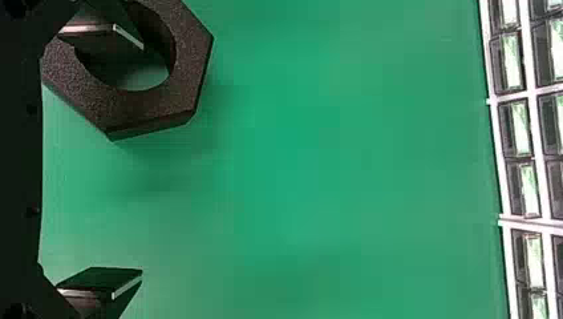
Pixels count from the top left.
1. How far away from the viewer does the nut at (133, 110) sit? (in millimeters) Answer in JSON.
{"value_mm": 168}
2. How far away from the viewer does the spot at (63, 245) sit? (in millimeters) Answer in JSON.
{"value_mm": 193}
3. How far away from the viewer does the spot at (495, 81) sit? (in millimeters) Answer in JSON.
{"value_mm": 372}
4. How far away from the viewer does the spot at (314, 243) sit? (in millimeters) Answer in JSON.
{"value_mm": 273}
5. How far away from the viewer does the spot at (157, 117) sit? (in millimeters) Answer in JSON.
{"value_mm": 174}
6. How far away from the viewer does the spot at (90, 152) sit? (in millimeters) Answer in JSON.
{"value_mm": 200}
